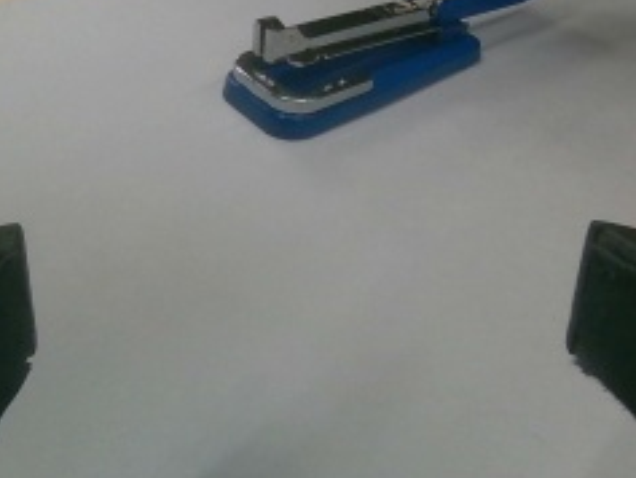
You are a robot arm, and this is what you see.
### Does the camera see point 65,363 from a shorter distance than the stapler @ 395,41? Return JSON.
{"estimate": true}

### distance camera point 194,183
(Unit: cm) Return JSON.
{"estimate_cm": 22.0}

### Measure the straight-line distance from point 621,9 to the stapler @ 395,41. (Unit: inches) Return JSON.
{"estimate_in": 7.4}

